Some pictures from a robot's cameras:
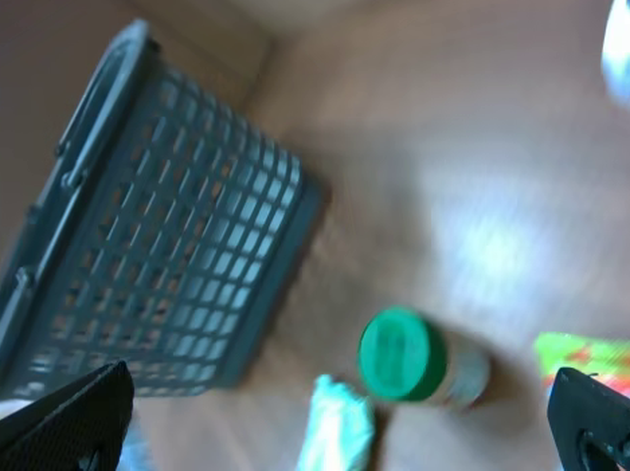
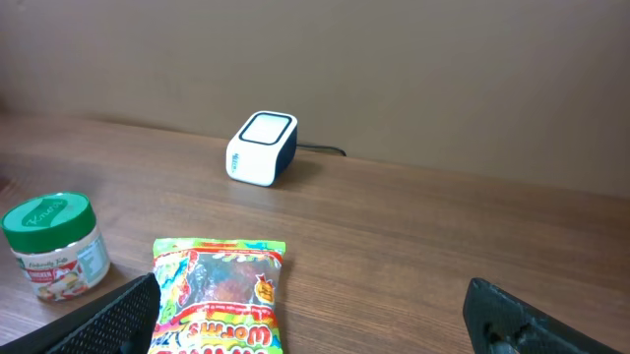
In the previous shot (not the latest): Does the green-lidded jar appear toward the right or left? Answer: Right.
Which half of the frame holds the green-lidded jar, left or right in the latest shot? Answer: Left.
